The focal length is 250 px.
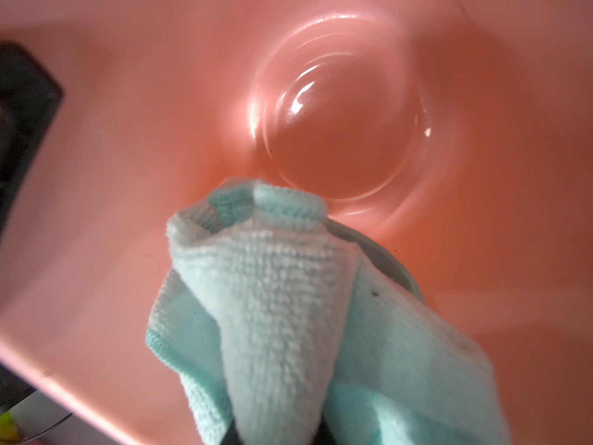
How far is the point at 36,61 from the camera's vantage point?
0.191 feet

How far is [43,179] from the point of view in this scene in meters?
0.07

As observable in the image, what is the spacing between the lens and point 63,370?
0.09 metres

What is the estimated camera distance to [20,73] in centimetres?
5.6

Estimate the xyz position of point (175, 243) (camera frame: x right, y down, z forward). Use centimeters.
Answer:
(-3.6, 0.6, 7.1)

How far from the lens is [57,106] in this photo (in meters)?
0.06

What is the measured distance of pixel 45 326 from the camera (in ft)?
0.27

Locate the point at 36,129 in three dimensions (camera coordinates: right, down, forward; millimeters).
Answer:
(-70, -23, 62)

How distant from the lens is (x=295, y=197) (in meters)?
0.07

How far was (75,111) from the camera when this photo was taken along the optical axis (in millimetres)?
68

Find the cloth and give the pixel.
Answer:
(283, 288)

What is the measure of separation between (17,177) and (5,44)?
0.03m
